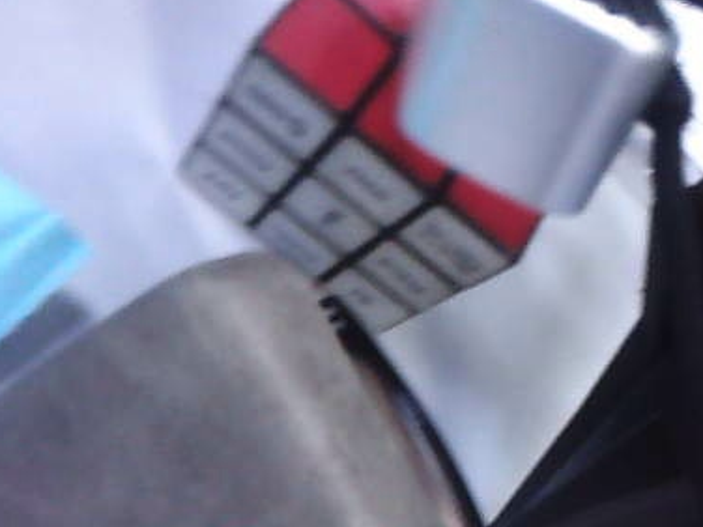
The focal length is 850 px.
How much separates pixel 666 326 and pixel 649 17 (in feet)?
0.25

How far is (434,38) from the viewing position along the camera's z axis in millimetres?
94

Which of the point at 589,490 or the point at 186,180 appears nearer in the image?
the point at 589,490

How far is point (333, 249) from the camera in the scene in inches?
6.56

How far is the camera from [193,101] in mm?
188

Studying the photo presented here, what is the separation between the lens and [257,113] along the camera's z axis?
14.7 centimetres

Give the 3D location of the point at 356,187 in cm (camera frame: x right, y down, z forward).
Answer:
(0.1, -1.3, 14.6)

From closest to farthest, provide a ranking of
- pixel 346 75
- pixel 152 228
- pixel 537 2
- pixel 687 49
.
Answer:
pixel 537 2
pixel 346 75
pixel 152 228
pixel 687 49

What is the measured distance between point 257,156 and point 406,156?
3.4 cm

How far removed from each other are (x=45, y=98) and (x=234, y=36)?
43 mm

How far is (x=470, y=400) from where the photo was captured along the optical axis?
0.633 ft

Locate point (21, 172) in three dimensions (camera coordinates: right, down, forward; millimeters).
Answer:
(-61, -17, 171)

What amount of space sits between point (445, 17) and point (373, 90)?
4.5 cm

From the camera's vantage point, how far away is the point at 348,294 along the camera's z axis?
178mm

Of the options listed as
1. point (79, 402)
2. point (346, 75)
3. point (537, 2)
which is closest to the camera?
point (537, 2)

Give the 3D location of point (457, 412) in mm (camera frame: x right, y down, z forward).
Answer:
(24, 34, 191)

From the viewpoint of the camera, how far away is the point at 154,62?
0.19 m

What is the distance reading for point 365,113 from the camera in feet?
0.44

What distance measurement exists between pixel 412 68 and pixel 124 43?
10.4 centimetres

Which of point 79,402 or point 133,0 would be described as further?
point 133,0

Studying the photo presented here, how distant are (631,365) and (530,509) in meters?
0.03

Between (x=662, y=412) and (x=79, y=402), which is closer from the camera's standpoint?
(x=79, y=402)

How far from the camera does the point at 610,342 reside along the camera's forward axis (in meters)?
0.21
